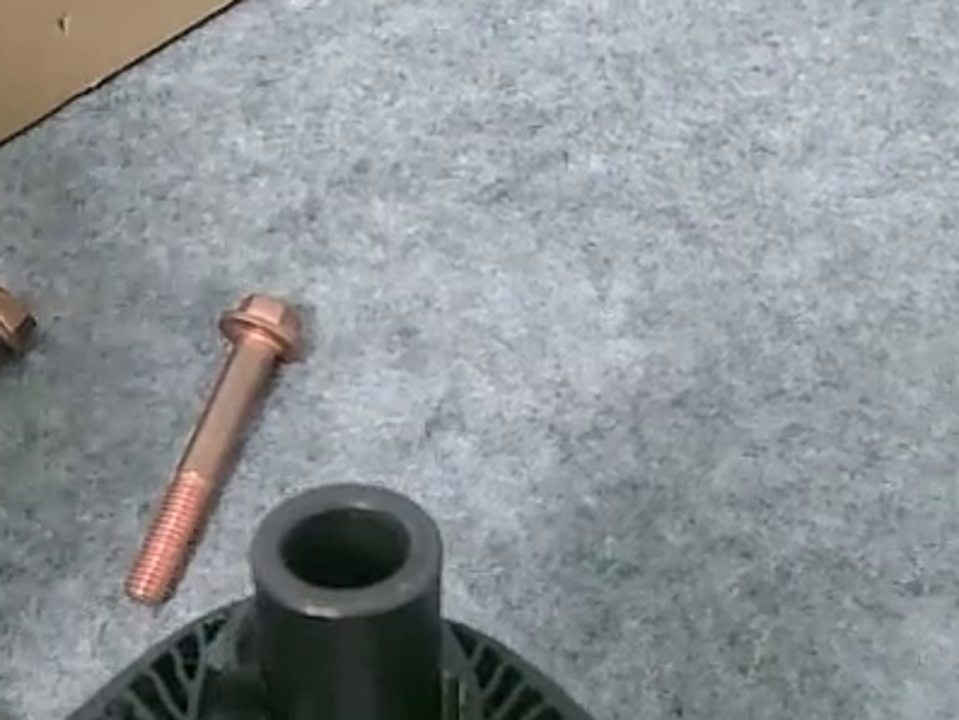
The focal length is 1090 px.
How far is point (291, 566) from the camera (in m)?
0.118
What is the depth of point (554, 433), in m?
0.253
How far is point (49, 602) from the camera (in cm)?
24.5
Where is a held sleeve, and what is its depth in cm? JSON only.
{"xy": [344, 646], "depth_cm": 10.8}
